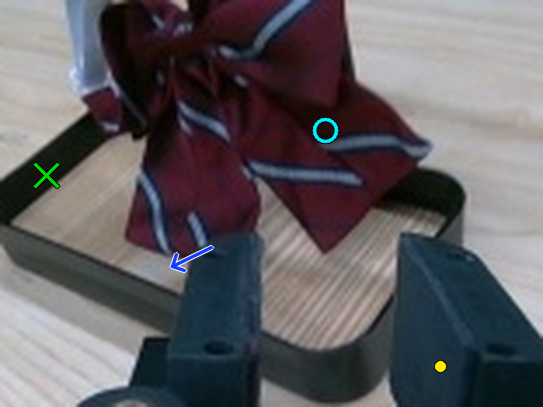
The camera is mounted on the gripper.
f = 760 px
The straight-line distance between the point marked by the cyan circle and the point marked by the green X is 6.5 inches.
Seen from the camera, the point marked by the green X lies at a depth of 14.5 inches.
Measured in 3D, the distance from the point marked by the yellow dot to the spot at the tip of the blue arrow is 9.4 inches.
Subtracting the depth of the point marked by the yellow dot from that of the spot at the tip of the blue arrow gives 9.1 inches.
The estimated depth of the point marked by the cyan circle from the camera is 10.4 inches.
